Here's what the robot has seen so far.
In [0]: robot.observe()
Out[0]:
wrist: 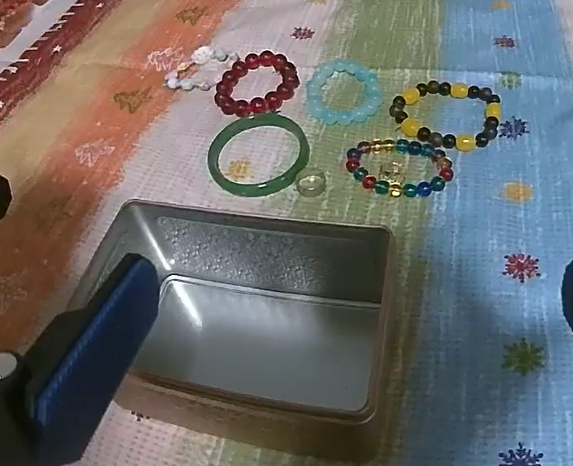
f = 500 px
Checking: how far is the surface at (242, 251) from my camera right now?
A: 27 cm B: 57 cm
A
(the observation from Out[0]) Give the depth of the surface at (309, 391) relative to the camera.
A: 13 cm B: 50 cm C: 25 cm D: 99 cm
C
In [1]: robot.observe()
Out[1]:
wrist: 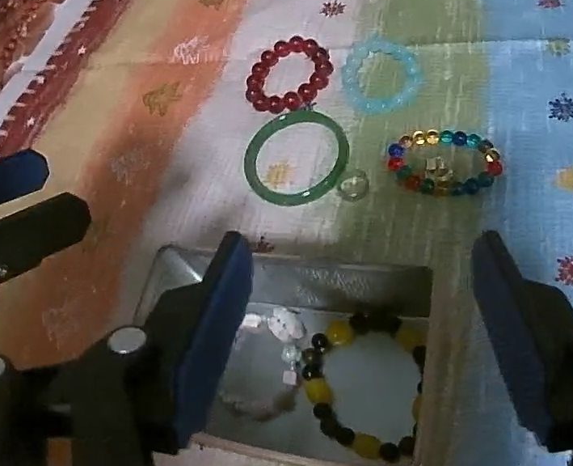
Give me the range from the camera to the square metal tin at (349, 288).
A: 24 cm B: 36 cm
A
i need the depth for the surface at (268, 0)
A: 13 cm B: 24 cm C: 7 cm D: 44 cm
D
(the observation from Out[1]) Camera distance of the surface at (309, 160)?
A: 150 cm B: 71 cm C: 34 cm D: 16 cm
C
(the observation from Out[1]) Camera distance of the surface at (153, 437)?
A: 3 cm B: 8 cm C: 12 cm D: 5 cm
B
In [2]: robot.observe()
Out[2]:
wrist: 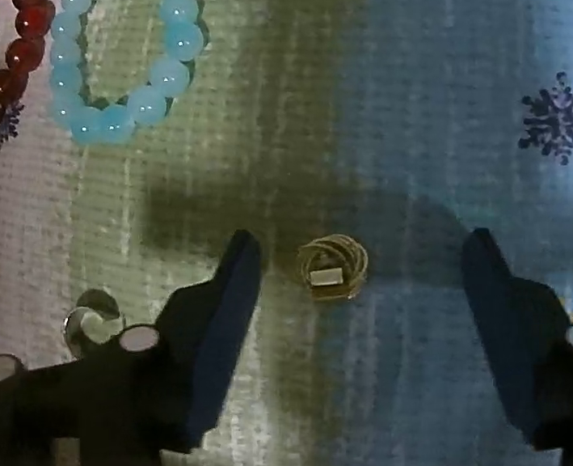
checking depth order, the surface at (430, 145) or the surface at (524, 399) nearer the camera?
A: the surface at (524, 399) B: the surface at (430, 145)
A
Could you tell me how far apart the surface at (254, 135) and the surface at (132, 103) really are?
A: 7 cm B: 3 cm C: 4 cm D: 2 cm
C
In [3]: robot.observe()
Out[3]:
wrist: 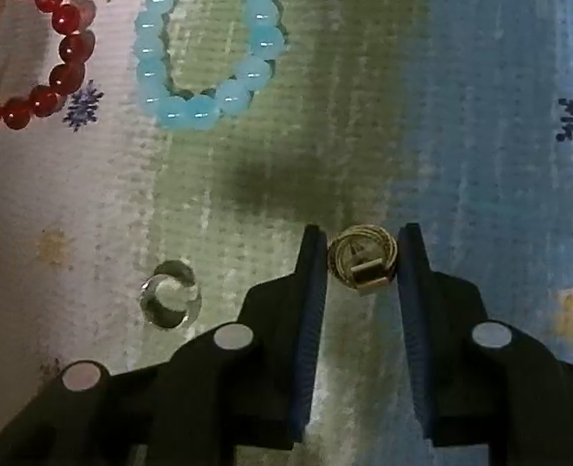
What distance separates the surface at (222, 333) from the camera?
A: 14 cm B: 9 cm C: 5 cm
B
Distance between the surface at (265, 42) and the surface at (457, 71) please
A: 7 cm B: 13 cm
A
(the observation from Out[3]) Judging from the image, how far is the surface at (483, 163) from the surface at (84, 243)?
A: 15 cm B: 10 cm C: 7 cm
A
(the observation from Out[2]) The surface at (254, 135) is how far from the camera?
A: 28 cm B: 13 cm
B
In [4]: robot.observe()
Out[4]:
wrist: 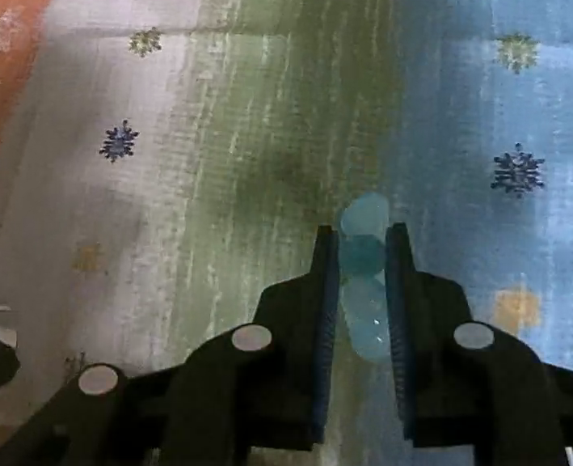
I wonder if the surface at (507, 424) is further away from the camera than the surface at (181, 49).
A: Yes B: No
B
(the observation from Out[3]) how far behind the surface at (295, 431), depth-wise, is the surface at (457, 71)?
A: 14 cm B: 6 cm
B
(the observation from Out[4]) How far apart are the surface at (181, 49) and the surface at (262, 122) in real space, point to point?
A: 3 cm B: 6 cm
B
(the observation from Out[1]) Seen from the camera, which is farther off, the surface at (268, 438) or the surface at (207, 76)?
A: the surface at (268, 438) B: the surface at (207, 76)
B
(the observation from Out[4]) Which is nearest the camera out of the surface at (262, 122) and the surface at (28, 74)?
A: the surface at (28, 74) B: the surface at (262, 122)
B
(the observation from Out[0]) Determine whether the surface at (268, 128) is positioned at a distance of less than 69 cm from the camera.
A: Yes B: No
A
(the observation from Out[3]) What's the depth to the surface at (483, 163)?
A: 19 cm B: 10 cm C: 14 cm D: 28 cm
C
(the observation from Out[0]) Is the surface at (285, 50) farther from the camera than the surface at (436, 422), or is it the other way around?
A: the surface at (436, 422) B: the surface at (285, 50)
B
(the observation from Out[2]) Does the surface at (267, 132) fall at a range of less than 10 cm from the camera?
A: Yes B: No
B
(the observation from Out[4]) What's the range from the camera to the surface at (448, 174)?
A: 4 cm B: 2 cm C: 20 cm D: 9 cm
C
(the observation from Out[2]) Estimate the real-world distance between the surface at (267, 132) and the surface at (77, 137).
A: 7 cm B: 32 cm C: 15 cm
A
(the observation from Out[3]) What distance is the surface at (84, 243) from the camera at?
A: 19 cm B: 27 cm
A
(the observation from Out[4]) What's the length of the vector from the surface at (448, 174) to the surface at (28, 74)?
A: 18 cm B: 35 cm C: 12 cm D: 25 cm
D
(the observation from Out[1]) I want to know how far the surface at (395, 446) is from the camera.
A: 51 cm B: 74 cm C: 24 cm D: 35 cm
C
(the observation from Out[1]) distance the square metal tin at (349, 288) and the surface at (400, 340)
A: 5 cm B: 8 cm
A
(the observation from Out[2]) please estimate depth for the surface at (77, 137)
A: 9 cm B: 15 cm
B
